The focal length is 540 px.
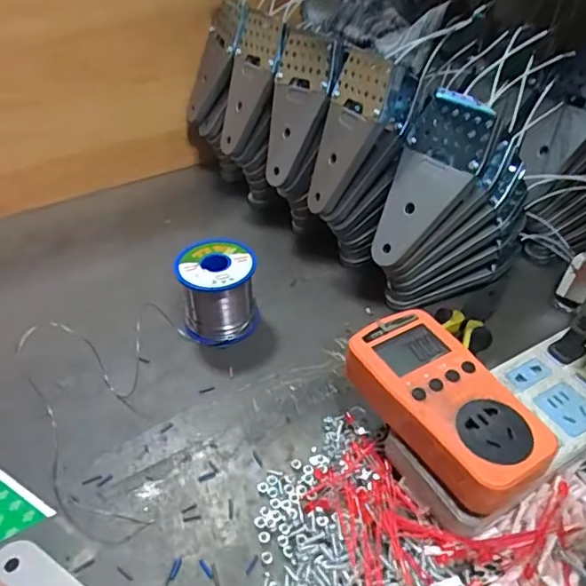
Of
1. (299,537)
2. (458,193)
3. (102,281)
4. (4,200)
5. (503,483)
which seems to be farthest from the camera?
(4,200)

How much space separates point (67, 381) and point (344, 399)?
0.708ft

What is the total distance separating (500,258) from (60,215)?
0.477 m

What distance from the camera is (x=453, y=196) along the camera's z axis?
1.361 feet

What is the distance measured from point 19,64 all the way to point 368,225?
1.279 ft

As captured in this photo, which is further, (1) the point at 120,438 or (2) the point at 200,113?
(2) the point at 200,113

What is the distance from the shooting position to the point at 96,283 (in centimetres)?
53.3

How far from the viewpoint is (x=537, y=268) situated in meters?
0.550

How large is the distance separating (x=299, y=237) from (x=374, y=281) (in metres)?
0.099

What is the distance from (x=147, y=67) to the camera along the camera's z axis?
62.3 centimetres

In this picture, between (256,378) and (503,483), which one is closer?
(503,483)

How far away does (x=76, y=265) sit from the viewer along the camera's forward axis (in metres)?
0.548

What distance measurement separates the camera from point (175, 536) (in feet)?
1.087

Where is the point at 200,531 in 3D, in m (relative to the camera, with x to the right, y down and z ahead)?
(-0.057, 0.147, 0.332)

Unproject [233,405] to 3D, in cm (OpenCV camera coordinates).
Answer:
(-4.5, 8.5, 40.9)

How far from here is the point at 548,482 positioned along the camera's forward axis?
1.087ft

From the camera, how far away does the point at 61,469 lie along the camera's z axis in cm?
36.6

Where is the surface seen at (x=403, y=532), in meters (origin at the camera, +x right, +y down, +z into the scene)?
(0.066, 0.144, 0.324)

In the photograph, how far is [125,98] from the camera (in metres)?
0.692

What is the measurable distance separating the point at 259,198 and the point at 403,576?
1.420 ft

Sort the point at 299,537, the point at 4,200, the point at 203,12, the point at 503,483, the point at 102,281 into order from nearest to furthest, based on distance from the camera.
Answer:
the point at 503,483
the point at 299,537
the point at 102,281
the point at 4,200
the point at 203,12

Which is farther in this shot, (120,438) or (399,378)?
(120,438)

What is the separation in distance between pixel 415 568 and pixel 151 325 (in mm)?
269
